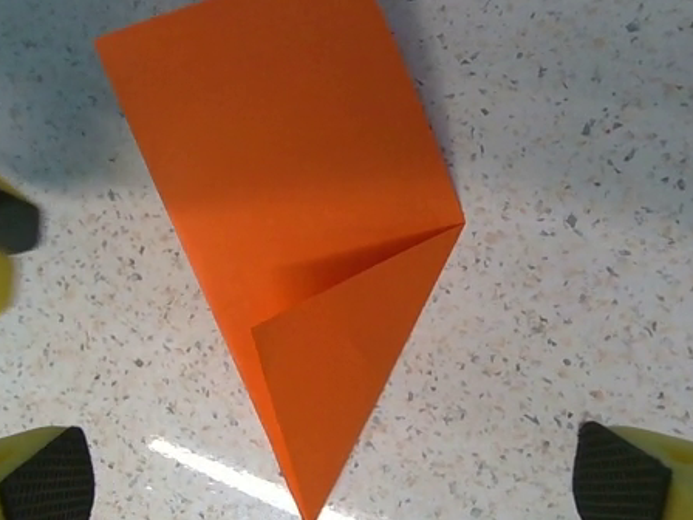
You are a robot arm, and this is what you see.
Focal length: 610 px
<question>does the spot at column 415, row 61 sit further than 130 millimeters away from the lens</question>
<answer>yes</answer>
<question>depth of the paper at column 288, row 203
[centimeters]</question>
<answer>20.9 centimeters</answer>
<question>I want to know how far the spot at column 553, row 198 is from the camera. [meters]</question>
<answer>0.209 meters</answer>
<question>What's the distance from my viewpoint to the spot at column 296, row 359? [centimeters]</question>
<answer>19.5 centimeters</answer>
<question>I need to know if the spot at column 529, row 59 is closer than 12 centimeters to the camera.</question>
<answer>no</answer>
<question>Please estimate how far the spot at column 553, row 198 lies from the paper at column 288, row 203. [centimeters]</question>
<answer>9.1 centimeters</answer>
